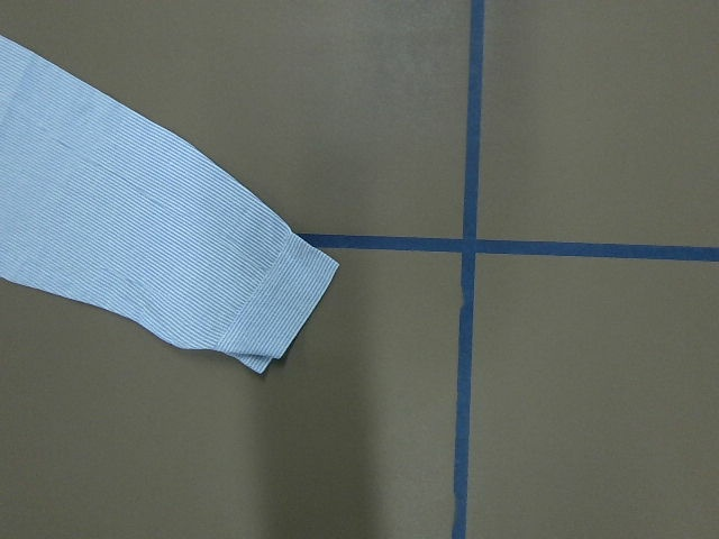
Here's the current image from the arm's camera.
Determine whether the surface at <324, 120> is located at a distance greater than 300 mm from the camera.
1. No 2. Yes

2

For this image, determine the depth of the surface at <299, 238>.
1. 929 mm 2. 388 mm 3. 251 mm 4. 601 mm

2

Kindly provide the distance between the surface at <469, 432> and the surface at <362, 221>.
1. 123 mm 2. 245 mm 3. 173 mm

3

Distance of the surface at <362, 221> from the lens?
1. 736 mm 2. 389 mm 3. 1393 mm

2

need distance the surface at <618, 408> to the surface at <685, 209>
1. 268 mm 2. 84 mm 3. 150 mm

3

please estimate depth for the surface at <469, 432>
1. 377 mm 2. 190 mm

1

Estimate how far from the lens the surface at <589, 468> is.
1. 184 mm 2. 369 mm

2

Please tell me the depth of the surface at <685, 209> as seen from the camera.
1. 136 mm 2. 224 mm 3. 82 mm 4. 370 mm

4

